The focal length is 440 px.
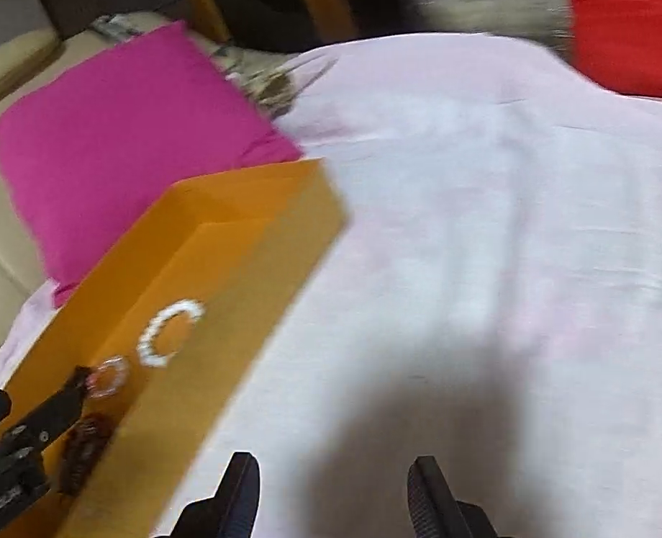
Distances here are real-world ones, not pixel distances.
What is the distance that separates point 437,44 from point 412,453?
2.011 feet

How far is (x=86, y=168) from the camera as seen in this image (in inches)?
20.17

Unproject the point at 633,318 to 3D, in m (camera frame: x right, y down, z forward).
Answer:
(0.176, 0.021, 0.214)

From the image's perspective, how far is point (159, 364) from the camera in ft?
1.04

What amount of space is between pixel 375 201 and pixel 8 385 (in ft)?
1.22

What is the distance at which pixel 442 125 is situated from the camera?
0.53 meters

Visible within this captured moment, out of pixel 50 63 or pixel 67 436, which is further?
pixel 50 63

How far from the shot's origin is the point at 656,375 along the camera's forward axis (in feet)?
0.60

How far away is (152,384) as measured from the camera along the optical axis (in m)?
0.22

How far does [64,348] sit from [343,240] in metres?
0.27

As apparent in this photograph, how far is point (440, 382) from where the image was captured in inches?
9.19

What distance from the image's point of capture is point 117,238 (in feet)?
1.69

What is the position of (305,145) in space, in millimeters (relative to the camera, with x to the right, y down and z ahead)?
(-36, -180, 627)

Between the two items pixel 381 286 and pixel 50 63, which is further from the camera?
pixel 50 63

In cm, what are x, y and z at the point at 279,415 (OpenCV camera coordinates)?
(-3.1, 8.7, 25.3)

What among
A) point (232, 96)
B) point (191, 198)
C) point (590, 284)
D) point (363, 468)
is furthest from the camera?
point (232, 96)

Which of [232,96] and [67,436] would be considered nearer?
[67,436]

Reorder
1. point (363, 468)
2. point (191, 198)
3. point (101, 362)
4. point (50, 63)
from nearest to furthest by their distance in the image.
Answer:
point (363, 468) < point (101, 362) < point (191, 198) < point (50, 63)

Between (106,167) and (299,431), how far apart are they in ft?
1.49

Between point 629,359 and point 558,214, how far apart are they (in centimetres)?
14.4

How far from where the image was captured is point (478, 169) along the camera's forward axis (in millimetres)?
405

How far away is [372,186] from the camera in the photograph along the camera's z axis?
1.422 ft

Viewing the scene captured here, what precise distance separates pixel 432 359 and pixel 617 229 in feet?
0.58
